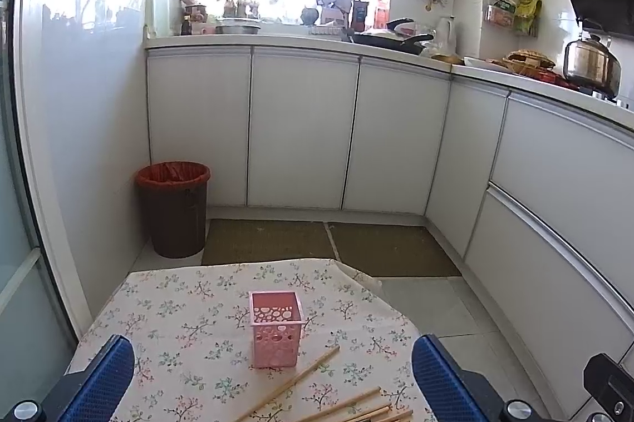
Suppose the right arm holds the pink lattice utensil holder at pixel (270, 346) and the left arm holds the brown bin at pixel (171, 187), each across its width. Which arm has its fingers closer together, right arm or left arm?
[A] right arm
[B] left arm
[A]
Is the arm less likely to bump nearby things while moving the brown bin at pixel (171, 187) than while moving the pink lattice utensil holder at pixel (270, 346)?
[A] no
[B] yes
[A]
